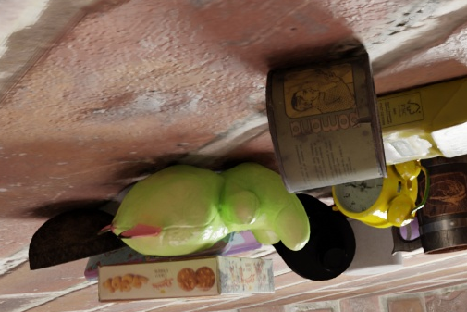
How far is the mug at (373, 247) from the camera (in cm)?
110.0
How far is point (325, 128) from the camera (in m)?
0.576
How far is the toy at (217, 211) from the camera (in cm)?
87.1
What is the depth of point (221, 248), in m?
1.022
